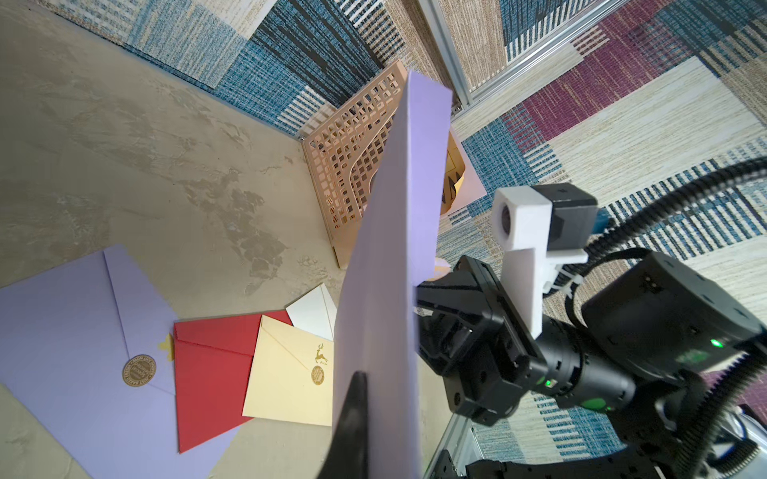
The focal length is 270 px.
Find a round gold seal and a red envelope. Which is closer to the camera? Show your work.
Round gold seal: at (140, 370), depth: about 24.1 cm
Red envelope: at (214, 343), depth: about 29.8 cm
Comparison: 24.1 < 29.8
Answer: round gold seal
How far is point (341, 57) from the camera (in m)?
0.537
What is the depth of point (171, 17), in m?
0.371
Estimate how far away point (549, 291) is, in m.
0.180
